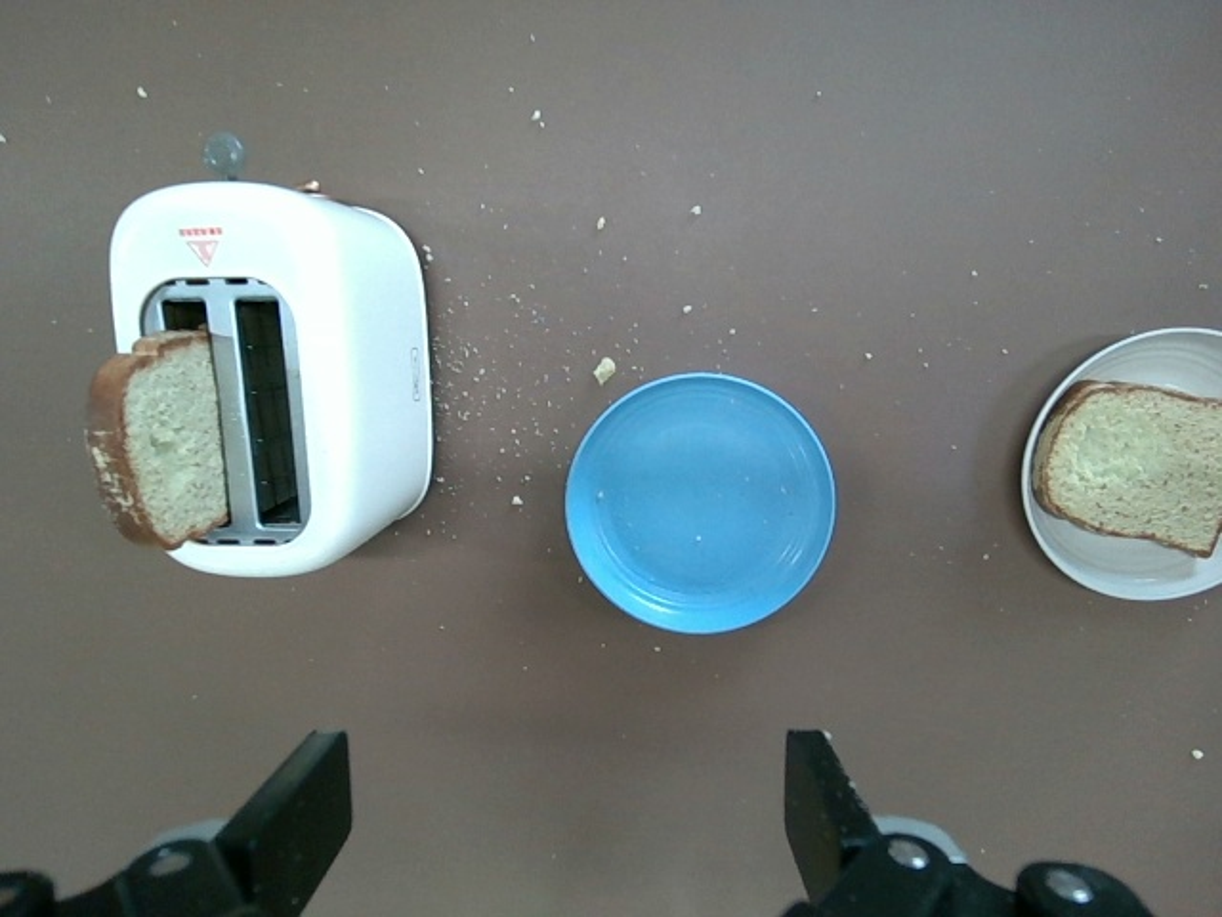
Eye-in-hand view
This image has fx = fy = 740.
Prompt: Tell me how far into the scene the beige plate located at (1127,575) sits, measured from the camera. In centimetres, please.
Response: around 55.6 centimetres

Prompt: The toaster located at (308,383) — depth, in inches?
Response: around 15.8 inches

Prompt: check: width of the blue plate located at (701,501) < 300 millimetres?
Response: yep

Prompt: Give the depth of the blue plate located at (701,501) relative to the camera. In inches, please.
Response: around 22.2 inches

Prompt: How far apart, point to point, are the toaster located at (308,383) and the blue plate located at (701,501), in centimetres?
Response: around 29.2 centimetres

